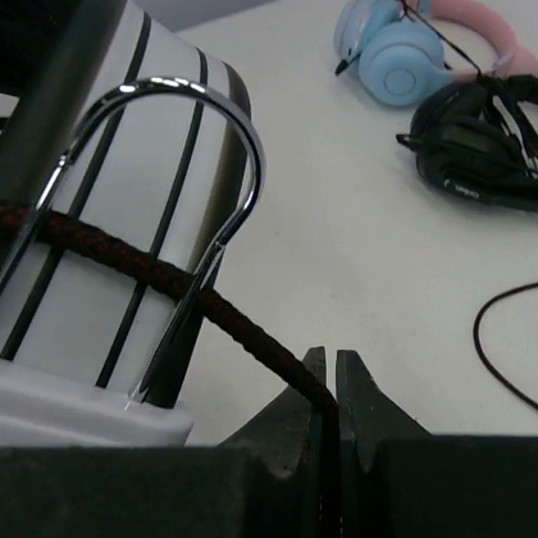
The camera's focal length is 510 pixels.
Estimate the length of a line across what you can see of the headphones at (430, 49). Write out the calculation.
Real size ~ 23.0 cm
Endpoints: (335, 44), (533, 55)
Size in pixels = sqrt((533 - 335)**2 + (55 - 44)**2) = 198 px
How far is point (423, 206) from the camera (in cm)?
48.8
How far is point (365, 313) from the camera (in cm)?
43.2
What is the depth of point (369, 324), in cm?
42.7
